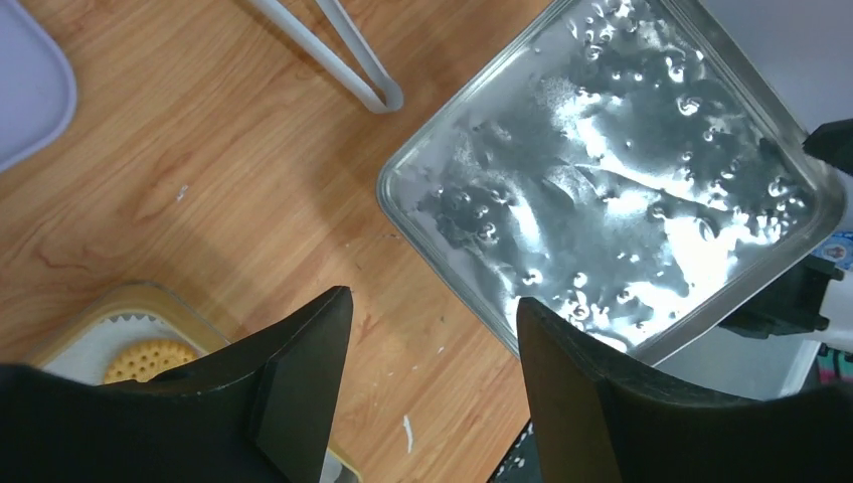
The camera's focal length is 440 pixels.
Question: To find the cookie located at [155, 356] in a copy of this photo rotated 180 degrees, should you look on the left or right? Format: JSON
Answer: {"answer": "right"}

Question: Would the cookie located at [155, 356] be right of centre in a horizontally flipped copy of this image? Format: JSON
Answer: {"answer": "yes"}

